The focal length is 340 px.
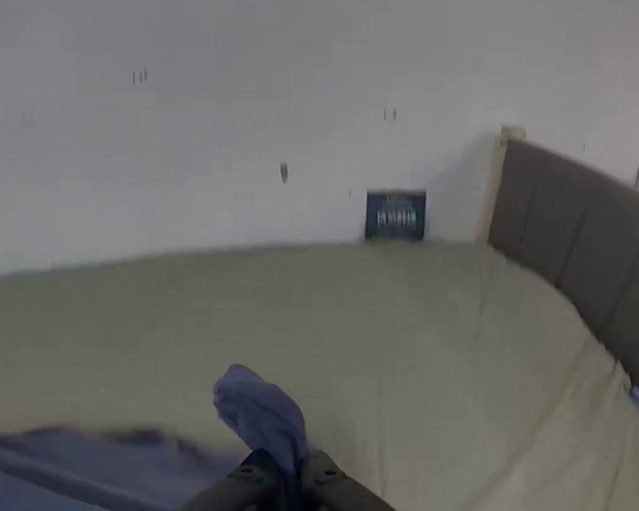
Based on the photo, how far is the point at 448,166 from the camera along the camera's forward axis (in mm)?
913

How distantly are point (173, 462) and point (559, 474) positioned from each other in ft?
1.53

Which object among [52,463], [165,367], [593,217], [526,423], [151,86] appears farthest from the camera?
[151,86]

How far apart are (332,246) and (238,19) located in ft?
2.01

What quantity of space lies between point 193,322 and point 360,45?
0.73m

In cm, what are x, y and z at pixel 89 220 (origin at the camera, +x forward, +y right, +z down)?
(80.7, -62.4, -11.5)

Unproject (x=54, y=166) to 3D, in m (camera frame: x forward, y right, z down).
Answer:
(0.726, -0.694, -0.266)

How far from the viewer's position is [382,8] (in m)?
0.71

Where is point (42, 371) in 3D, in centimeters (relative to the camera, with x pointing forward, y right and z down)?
(43.4, -47.0, 18.1)

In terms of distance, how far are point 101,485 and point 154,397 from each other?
15.8cm

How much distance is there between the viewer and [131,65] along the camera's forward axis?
67.2 centimetres

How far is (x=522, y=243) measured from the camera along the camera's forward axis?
0.77m

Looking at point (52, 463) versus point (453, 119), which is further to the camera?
point (453, 119)

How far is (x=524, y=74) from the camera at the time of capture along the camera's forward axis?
0.81 metres

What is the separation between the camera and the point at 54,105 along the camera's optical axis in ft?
2.17

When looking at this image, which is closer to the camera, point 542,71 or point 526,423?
point 526,423

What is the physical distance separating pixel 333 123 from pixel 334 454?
2.397 feet

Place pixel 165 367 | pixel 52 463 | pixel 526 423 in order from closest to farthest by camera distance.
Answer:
pixel 52 463
pixel 526 423
pixel 165 367

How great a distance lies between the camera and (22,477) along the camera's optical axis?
0.25 m

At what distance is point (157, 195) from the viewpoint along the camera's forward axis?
82.1 centimetres

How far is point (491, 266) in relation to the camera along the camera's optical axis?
2.535ft

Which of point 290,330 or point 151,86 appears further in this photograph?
point 151,86

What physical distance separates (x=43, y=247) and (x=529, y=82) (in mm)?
1499
